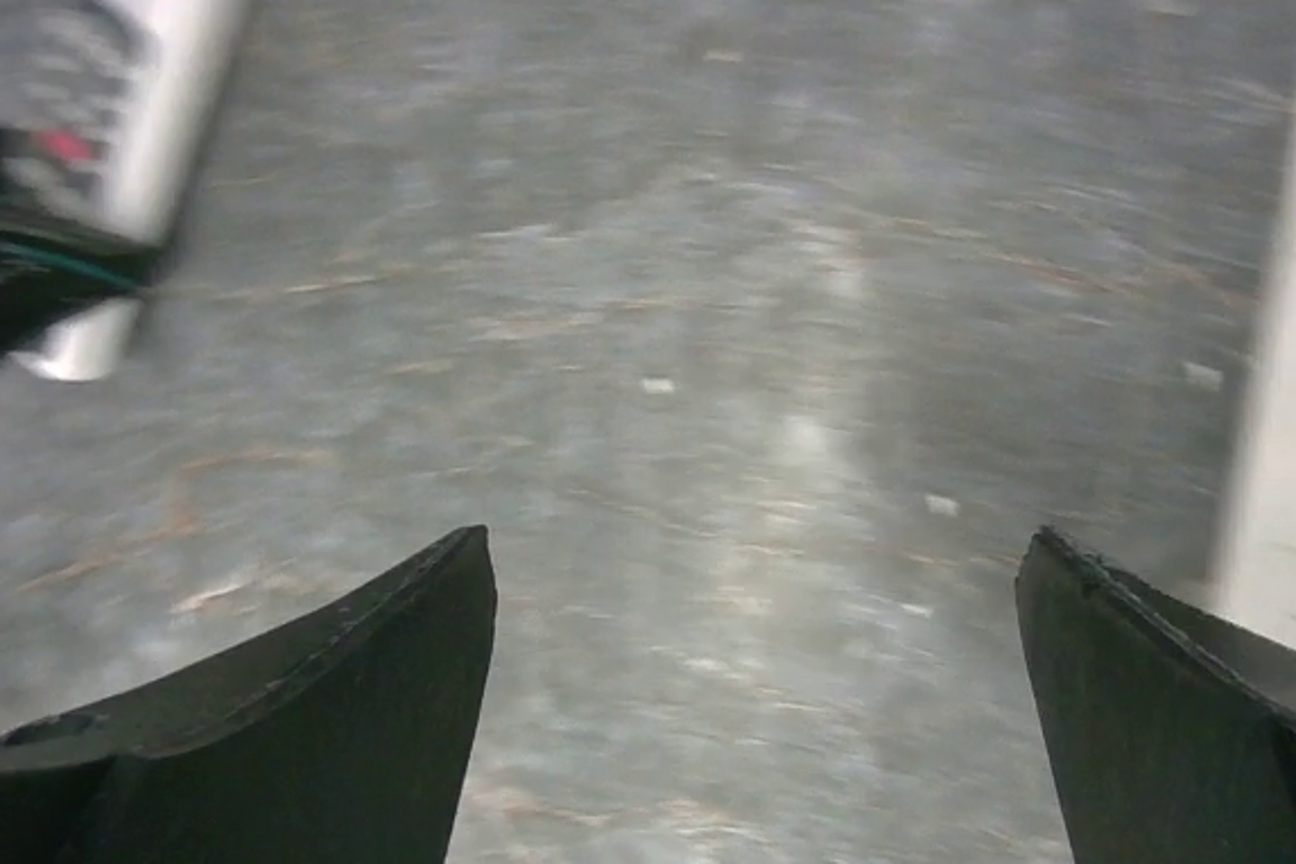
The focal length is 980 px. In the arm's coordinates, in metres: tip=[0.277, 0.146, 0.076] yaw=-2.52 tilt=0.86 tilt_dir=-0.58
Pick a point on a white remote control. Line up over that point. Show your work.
White remote control: pixel (134, 53)
Where the gripper would land: (881, 480)
Error right in the picture ~ -0.214 m
Error up in the picture ~ 0.112 m
Picture right, in the arm's axes = (cos(yaw), sin(yaw)) = (cos(-2.52), sin(-2.52)) = (-0.813, -0.582)
Picture up, in the arm's axes = (-sin(yaw), cos(yaw)) = (0.582, -0.813)
Move = error right * picture right + error up * picture up = -0.214 * (-0.813, -0.582) + 0.112 * (0.582, -0.813) = (0.239, 0.033) m
Goal = tip + move = (0.277, 0.146) + (0.239, 0.033) = (0.516, 0.179) m
Distance to move = sqrt(0.239**2 + 0.033**2) = 0.241 m
Lined up before moving (within 0.02 m)? 0.241 >= 0.02, so no
